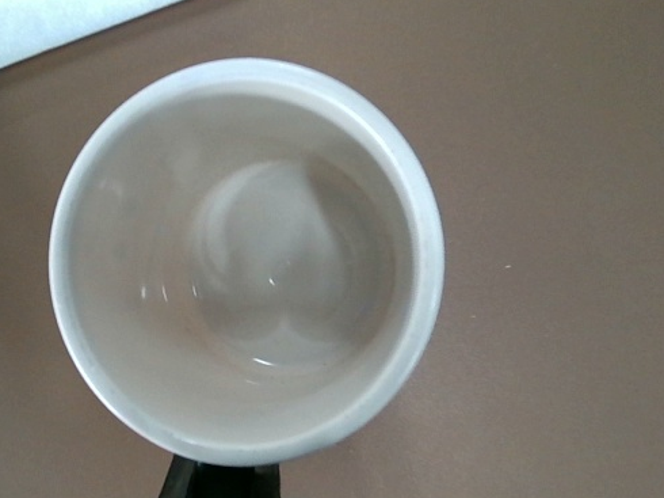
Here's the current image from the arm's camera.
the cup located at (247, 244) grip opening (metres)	0.102
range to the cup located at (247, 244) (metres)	0.208
